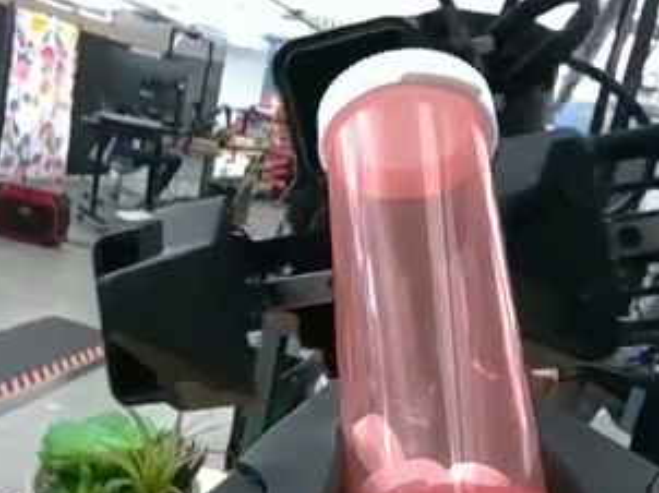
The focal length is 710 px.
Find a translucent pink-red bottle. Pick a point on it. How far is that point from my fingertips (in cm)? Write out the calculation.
Where the fingertips would meet: pixel (436, 415), depth ≈ 11.0 cm
Translucent pink-red bottle: pixel (446, 483), depth ≈ 7.9 cm
Ahead = object depth - fingertip depth = 7.9 - 11.0 = -3.1 cm
Right of the fingertips ≈ -0.2 cm
Down from the fingertips ≈ 0.2 cm
Total distance = √(ahead² + right² + down²) = √((-3.1)² + (-0.2)² + 0.2²) = 3.1 cm
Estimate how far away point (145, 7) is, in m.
5.306
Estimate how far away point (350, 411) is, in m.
0.089
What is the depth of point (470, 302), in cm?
9.1
